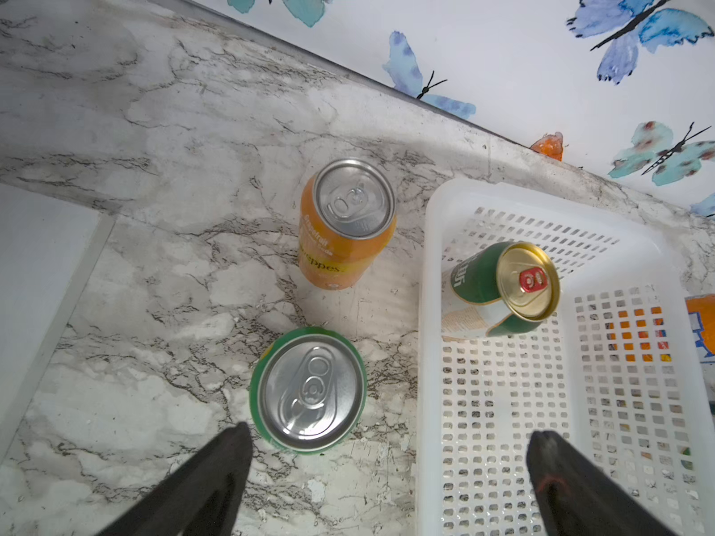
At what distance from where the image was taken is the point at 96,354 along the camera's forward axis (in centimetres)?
24.3

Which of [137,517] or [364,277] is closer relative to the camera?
[137,517]

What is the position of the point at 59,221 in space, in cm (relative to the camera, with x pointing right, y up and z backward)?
(-21.8, 3.2, -24.8)

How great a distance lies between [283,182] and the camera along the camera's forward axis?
12.22 inches

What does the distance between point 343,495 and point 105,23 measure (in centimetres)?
45.7

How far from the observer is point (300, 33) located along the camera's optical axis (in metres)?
0.350

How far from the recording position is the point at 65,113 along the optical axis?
11.22 inches

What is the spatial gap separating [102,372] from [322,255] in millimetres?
183

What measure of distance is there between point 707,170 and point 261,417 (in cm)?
63.7

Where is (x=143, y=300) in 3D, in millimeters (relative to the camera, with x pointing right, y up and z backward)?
(-168, -24, -258)

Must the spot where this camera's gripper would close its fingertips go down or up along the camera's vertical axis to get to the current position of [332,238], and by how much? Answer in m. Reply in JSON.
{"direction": "up", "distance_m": 0.069}

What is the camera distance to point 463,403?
288 mm

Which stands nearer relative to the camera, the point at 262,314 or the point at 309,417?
the point at 309,417

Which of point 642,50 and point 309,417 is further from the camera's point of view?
point 642,50

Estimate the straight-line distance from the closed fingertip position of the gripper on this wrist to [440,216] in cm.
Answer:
15.8

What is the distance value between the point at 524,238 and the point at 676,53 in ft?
0.841

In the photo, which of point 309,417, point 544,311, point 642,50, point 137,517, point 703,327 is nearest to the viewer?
point 137,517

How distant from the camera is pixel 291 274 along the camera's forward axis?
0.943 ft

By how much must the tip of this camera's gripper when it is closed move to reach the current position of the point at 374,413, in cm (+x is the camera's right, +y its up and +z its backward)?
(0.7, -7.2, -17.6)

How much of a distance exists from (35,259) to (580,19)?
505 millimetres

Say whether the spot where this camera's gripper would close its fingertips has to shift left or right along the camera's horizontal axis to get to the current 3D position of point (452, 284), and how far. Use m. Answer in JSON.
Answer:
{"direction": "right", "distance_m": 0.068}

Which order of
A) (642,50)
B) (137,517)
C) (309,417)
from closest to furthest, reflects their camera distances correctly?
(137,517) < (309,417) < (642,50)

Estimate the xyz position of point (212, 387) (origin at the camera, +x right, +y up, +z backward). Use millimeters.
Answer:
(-113, -89, -251)

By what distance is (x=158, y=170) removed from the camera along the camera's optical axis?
288mm

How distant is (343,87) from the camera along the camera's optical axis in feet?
1.174

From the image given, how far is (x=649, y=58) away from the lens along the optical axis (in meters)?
0.294

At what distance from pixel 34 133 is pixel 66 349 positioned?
16.9 cm
